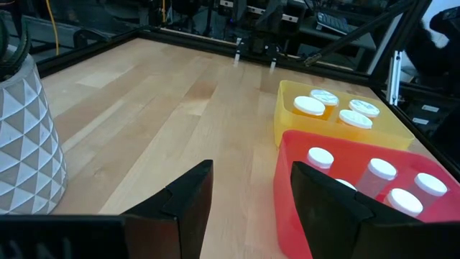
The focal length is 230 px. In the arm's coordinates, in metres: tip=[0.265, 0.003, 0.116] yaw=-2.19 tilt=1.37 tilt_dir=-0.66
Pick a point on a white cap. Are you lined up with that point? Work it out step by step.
White cap: pixel (428, 183)
Where the gripper would land if lowered straight down: below the image
Gap right in the image ≈ 0.208 m
Gap up in the image ≈ 0.093 m
Image right, in the arm's axes = (cos(yaw), sin(yaw)) = (cos(-2.19), sin(-2.19)) = (-0.580, -0.814)
Image up, in the arm's axes = (-sin(yaw), cos(yaw)) = (0.814, -0.580)
Move = gap right × image right + gap up × image up = 0.208 × (-0.580, -0.814) + 0.093 × (0.814, -0.580) = (-0.045, -0.223) m
Goal = tip + move = (0.265, 0.003) + (-0.045, -0.223) = (0.220, -0.220) m
Length of the move = √((-0.045)² + (-0.223)²) = 0.227 m
Lined up (within 0.02 m)? 0.227 ≥ 0.02, so no
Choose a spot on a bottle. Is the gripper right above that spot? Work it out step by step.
Bottle: pixel (379, 175)
Where the gripper would land if lowered straight down: below the image
Gap right in the image ≈ 0.159 m
Gap up in the image ≈ 0.100 m
Image right, in the arm's axes = (cos(yaw), sin(yaw)) = (cos(-2.19), sin(-2.19)) = (-0.580, -0.814)
Image up, in the arm's axes = (-sin(yaw), cos(yaw)) = (0.814, -0.580)
Move = gap right × image right + gap up × image up = 0.159 × (-0.580, -0.814) + 0.100 × (0.814, -0.580) = (-0.011, -0.187) m
Goal = tip + move = (0.265, 0.003) + (-0.011, -0.187) = (0.254, -0.184) m
Length of the move = √((-0.011)² + (-0.187)²) = 0.187 m
Lined up (within 0.02 m)? 0.187 ≥ 0.02, so no
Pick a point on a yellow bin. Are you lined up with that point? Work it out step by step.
Yellow bin: pixel (389, 135)
Where the gripper would land if lowered straight down: below the image
Gap right in the image ≈ 0.212 m
Gap up in the image ≈ 0.175 m
Image right, in the arm's axes = (cos(yaw), sin(yaw)) = (cos(-2.19), sin(-2.19)) = (-0.580, -0.814)
Image up, in the arm's axes = (-sin(yaw), cos(yaw)) = (0.814, -0.580)
Move = gap right × image right + gap up × image up = 0.212 × (-0.580, -0.814) + 0.175 × (0.814, -0.580) = (0.019, -0.274) m
Goal = tip + move = (0.265, 0.003) + (0.019, -0.274) = (0.284, -0.271) m
Length of the move = √(0.019² + (-0.274)²) = 0.275 m
Lined up (within 0.02 m)? 0.275 ≥ 0.02, so no
